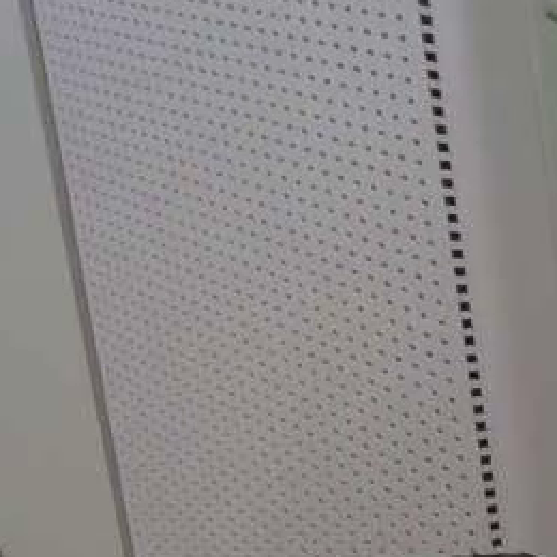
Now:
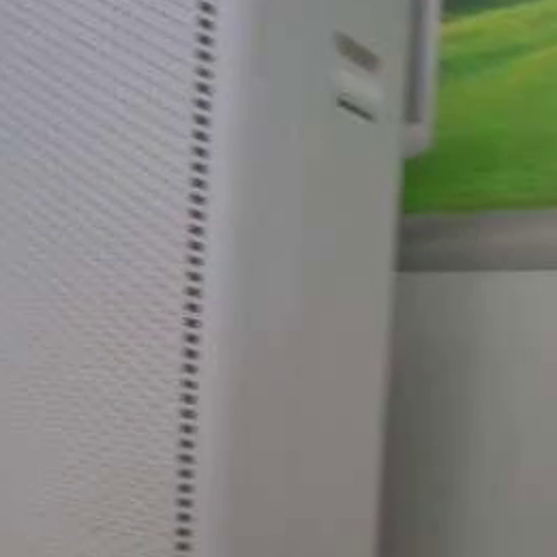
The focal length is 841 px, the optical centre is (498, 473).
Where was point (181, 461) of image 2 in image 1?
[480, 446]
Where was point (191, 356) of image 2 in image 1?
[471, 326]
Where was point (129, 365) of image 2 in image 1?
[396, 353]
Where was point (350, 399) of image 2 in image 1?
out of view
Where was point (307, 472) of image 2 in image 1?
out of view
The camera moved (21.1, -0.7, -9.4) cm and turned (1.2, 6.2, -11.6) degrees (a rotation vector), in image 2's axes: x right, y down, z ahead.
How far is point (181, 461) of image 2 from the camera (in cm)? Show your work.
Match in image 1: (480, 446)
Lens distortion: small
Corrected for the turn = (480, 446) rotated by (-1.2, -6.2, 11.6) degrees = (393, 451)
Parallax in x = 393 - 181 = 212 px
Pixels from centre = 393 - 498 = -105 px
Depth = (focal length * move right - pixels from centre * move ahead) / parallax = (841 * 21.1 - (-105) * (-9.4)) / 212 = (17745.1 - 987) / 212 = 16758.1 / 212 = 79.0 cm
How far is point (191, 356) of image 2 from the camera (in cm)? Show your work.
Match in image 1: (471, 326)
Lens distortion: small
Corrected for the turn = (471, 326) rotated by (-1.2, -6.2, 11.6) degrees = (409, 331)
Parallax in x = 409 - 191 = 218 px
Pixels from centre = 409 - 498 = -89 px
Depth = (focal length * move right - pixels from centre * move ahead) / parallax = (841 * 21.1 - (-89) * (-9.4)) / 218 = (17745.1 - 836.6) / 218 = 16908.5 / 218 = 77.6 cm
